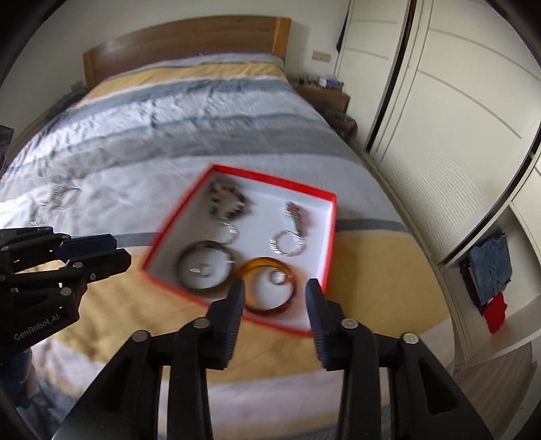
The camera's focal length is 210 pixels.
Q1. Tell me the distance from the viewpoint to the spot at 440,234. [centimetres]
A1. 76cm

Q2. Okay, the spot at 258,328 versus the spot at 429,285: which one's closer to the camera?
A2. the spot at 258,328

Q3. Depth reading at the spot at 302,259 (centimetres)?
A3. 26cm

